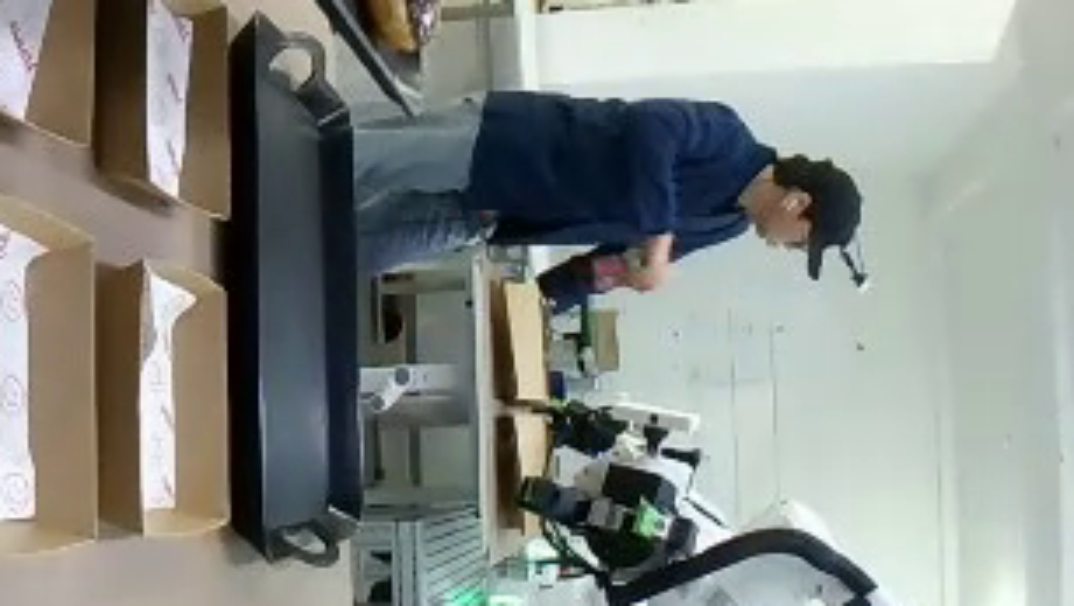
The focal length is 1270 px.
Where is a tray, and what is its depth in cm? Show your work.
Pixel: (288, 239)
Endpoints: (285, 35), (299, 557)
Apparent span = sqrt((299 - 285)^2 + (557 - 35)^2) = 522 px
True span ≈ 41.3 cm
Distance from the camera = focal length * true span / apparent span = 1270 * 41.3 / 522 = 100.5 cm
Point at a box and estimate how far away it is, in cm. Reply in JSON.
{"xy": [64, 274], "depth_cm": 59.3}
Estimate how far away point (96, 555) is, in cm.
67.4
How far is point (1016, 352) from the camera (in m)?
4.412
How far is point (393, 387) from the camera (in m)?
2.637
